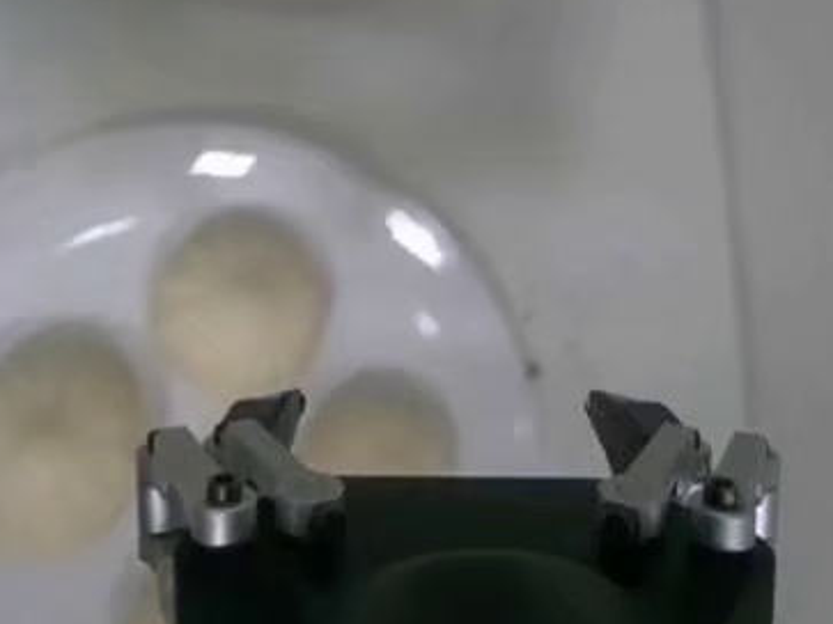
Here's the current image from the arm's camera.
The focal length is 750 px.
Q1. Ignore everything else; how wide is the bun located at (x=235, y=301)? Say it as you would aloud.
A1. Eight centimetres.

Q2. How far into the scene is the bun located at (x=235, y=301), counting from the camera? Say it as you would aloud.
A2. Thirty-four centimetres.

